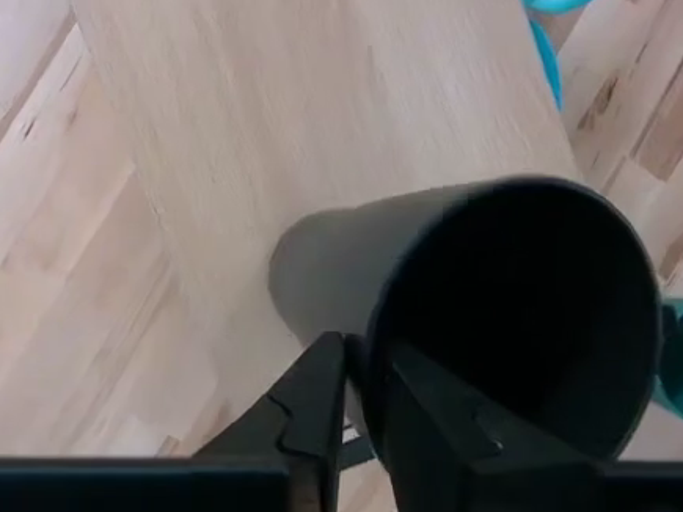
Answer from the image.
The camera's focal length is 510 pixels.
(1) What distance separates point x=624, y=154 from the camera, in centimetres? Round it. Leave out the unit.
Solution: 41
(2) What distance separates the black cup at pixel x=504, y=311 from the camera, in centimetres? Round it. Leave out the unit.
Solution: 14
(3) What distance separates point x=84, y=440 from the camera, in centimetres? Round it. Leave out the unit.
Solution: 36
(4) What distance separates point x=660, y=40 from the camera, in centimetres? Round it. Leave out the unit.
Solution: 41
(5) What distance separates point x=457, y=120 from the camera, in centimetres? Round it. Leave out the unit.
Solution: 24
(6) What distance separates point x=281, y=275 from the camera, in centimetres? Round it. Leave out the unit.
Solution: 21
